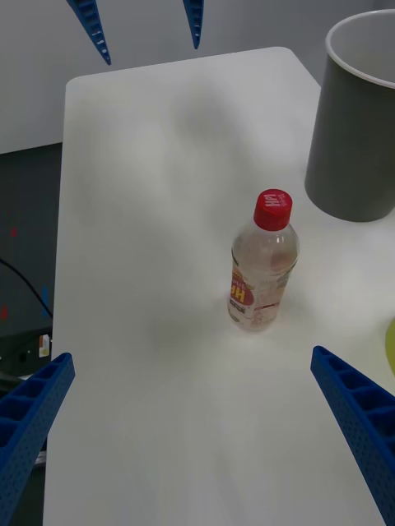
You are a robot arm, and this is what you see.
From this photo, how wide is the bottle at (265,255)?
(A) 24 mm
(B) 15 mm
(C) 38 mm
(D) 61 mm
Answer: D
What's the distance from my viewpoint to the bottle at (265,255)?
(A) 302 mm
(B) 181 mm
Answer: A
